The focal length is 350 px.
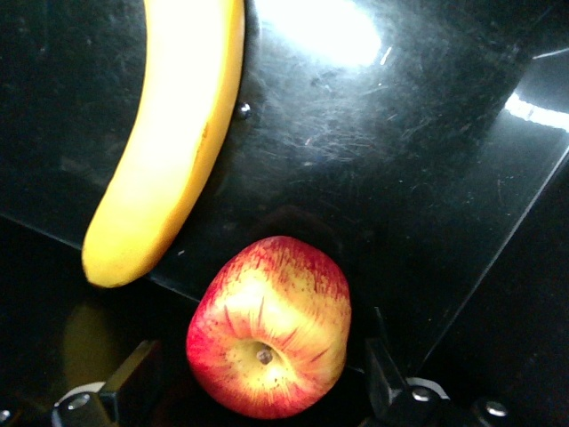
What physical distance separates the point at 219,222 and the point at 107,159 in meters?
0.069

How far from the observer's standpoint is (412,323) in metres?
0.193

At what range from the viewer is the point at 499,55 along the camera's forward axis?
0.151 meters

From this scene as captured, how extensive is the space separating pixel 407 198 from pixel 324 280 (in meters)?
0.064

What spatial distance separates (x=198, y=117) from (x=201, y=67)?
19 mm

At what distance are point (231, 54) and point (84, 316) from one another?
0.137 metres

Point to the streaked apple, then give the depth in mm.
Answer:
[267, 342], 133 mm

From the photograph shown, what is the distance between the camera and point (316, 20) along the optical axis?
15.4cm

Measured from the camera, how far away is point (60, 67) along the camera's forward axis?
17.2 cm

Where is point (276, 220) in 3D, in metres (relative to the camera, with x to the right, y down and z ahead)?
(-0.005, 0.001, 0.184)

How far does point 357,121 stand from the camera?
0.166m

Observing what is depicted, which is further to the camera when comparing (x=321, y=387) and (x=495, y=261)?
(x=495, y=261)

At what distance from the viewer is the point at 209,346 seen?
13.8 cm

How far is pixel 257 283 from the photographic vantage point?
134 millimetres

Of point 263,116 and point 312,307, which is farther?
point 263,116

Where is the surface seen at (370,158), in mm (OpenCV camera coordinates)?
(41, -29, 170)

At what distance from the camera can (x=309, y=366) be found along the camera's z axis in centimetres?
13.4

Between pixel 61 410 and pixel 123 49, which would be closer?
pixel 61 410
